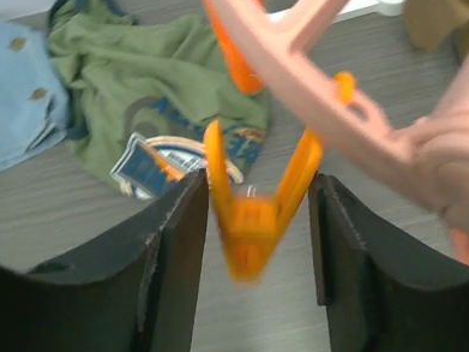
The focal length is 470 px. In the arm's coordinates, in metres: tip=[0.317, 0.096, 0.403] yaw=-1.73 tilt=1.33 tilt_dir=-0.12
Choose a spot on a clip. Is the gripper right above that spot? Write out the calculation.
Clip: at (246, 233)
Spot straight below the gripper: (319, 307)
Offset right in the image ≈ -0.004 m
Offset up in the image ≈ -0.015 m (measured in the arm's xy plane; from this camera angle, the point appears above the landing spot)
Image right, in the arm's axes = (cos(yaw), sin(yaw)) = (cos(-1.73), sin(-1.73)) = (-0.159, -0.987)
Image up, in the arm's axes = (-sin(yaw), cos(yaw)) = (0.987, -0.159)
Move = offset right × image right + offset up × image up = -0.004 × (-0.159, -0.987) + (-0.015) × (0.987, -0.159) = (-0.014, 0.006) m
Goal = tip + move = (0.317, 0.096) + (-0.014, 0.006) = (0.303, 0.102) m
Length of the move = √((-0.014)² + 0.006²) = 0.015 m
Lined up (within 0.02 m)? 0.015 < 0.02, so yes
